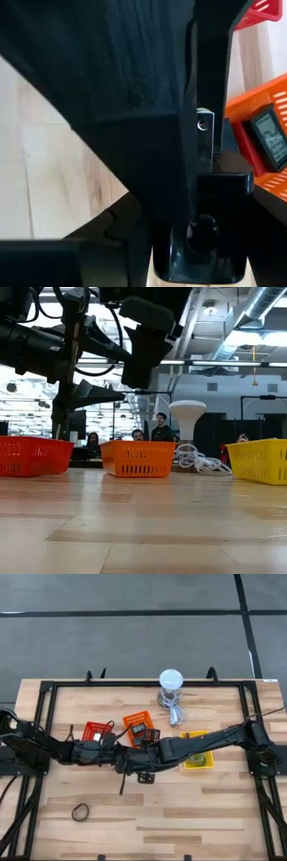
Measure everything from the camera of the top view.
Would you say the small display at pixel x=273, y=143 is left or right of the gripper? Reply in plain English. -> In this image, the small display at pixel x=273, y=143 sits on the gripper's right.
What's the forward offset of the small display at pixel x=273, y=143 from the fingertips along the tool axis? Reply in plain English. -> The approach depth from the fingertips to the small display at pixel x=273, y=143 is about 14.5 centimetres.
